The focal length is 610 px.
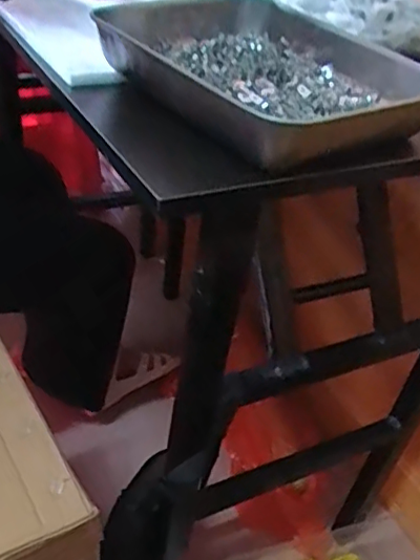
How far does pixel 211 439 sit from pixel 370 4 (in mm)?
495

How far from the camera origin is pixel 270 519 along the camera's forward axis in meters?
1.035

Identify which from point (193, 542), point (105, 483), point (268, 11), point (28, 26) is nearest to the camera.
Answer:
point (268, 11)

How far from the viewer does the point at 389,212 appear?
64.2cm

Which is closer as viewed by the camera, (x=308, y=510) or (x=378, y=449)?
(x=378, y=449)

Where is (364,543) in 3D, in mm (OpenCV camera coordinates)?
(259, 441, 1008)

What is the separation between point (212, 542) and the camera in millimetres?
976

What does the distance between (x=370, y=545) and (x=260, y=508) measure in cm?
18.9

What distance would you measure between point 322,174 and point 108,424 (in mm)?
812

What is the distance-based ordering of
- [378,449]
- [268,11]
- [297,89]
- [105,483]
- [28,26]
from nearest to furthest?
[297,89]
[268,11]
[28,26]
[378,449]
[105,483]

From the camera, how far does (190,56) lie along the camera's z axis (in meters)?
0.559

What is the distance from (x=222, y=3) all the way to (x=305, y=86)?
12.6 cm

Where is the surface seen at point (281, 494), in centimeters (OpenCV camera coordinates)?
(12.4, 37.0, 103.8)

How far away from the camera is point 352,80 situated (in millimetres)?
556

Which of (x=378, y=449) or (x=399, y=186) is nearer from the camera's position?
(x=399, y=186)

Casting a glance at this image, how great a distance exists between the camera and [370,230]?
0.655 meters

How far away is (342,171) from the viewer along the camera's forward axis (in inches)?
18.08

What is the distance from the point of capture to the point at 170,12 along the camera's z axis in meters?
0.580

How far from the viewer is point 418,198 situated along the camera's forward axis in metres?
0.641

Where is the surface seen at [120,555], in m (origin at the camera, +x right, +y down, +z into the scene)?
(-0.105, 0.322, 0.693)

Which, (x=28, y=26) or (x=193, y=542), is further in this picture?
(x=193, y=542)

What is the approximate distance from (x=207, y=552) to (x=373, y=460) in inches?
12.21
